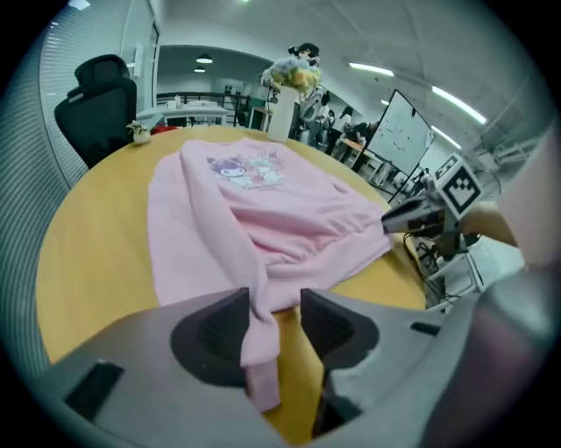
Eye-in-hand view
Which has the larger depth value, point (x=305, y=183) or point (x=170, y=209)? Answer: Point (x=305, y=183)
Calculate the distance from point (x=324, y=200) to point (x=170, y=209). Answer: About 226mm
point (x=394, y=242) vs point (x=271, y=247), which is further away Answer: Point (x=394, y=242)
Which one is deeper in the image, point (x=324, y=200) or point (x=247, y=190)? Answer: Point (x=324, y=200)
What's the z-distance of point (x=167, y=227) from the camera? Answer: About 132mm
